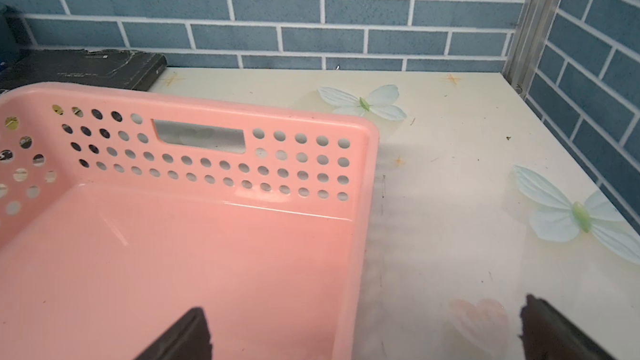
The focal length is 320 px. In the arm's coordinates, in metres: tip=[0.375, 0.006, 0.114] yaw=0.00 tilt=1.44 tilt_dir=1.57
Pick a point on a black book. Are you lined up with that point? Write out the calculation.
Black book: at (108, 68)
Going straight down, the gripper lands at: (357, 358)
Gap right in the image: about -0.304 m
Gap up in the image: about 0.307 m
Image right, in the arm's axes = (cos(yaw), sin(yaw)) = (cos(0.00), sin(0.00)) = (1.000, 0.000)
Image up, in the arm's axes = (-sin(yaw), cos(yaw)) = (0.000, 1.000)
Move = gap right * image right + gap up * image up = -0.304 * (1.000, 0.000) + 0.307 * (0.000, 1.000) = (-0.304, 0.307) m
New position = tip + move = (0.375, 0.006) + (-0.304, 0.307) = (0.071, 0.313) m
Length of the move = sqrt((-0.304)^2 + 0.307^2) = 0.432 m
Lined up (within 0.02 m)? 0.432 >= 0.02, so no
